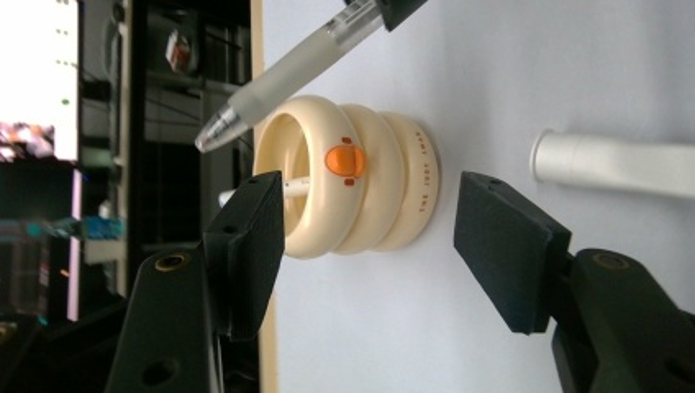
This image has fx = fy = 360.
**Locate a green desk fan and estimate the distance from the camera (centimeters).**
No green desk fan in view, so I can't say.

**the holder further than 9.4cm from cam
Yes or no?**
yes

